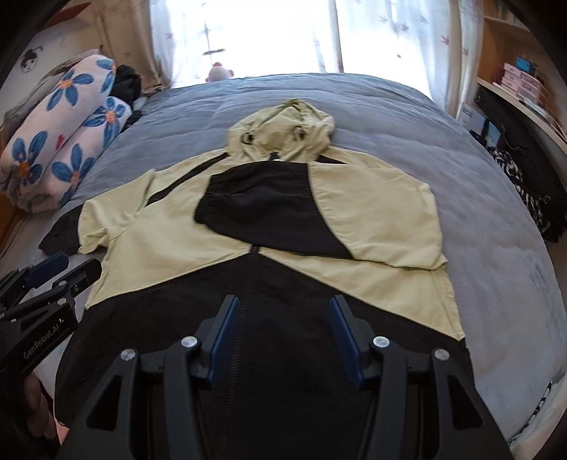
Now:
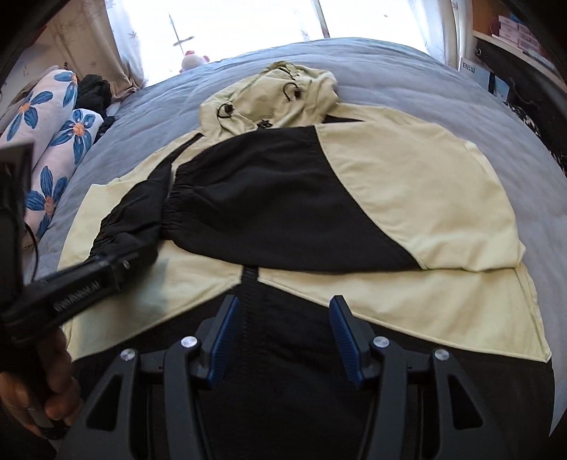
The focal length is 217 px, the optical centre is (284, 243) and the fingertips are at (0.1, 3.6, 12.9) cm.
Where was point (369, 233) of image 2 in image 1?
[326, 236]
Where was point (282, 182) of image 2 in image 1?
[280, 199]
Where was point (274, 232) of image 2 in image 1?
[271, 228]
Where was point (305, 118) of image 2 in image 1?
[304, 155]
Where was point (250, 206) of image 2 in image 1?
[258, 211]
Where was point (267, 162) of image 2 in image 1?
[272, 185]
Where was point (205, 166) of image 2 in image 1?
[230, 180]
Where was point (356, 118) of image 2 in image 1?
[339, 160]
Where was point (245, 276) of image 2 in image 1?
[251, 250]
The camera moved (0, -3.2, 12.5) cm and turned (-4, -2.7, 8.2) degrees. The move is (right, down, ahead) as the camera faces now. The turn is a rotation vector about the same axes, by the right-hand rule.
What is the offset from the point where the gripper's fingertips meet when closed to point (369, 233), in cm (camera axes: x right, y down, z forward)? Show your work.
Match in image 1: (326, 236)
Lens distortion: too large to triangulate
Estimated depth ~ 16.4 cm
Right of the camera ~ 6.8 cm
Down from the camera ~ -0.8 cm
Offset = (right, down, depth) - fingertips = (6.8, -0.8, 16.4) - (0.1, 3.6, 12.9) = (6.7, -4.4, 3.5) cm
Would the fingertips close on that exact spot? no
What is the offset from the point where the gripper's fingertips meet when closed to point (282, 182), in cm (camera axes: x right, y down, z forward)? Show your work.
Match in image 1: (280, 199)
Lens distortion: small
With the camera's turn undone = (280, 199) rotated by (4, 2.7, -8.2) degrees = (283, 183)
Shift in x = 283 - 282 = 1 px, too small to triangulate
Estimated depth ~ 20.1 cm
Right of the camera ~ -0.1 cm
Down from the camera ~ -5.8 cm
Offset = (right, down, depth) - fingertips = (-0.1, -5.8, 20.1) - (0.1, 3.6, 12.9) = (-0.2, -9.4, 7.2) cm
Would the fingertips close on that exact spot? no
